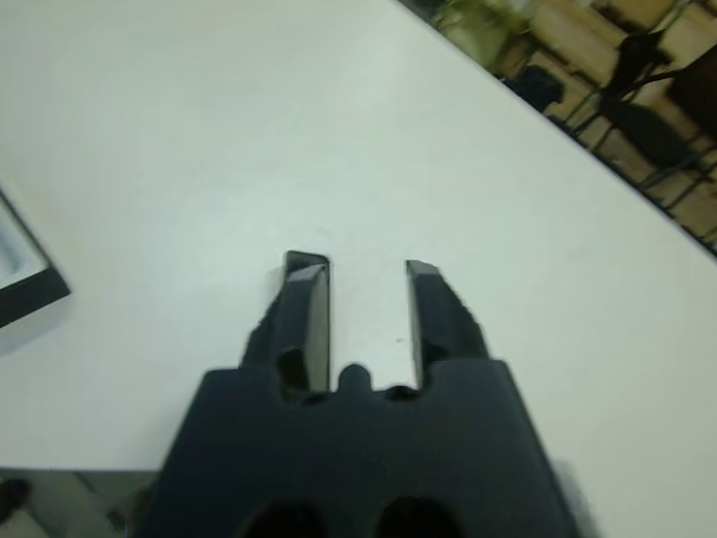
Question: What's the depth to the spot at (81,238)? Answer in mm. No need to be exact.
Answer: It's 190 mm away.

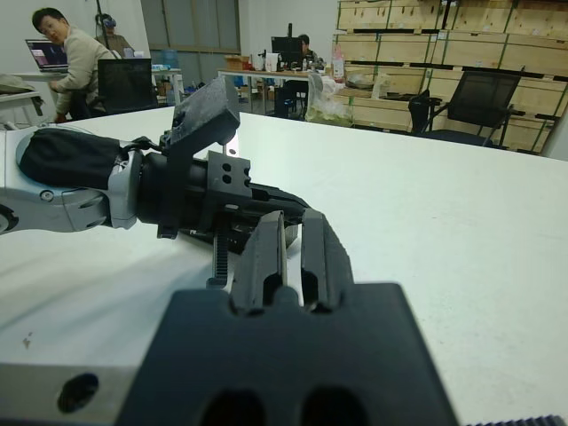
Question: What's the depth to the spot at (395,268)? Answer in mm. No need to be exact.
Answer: It's 228 mm away.

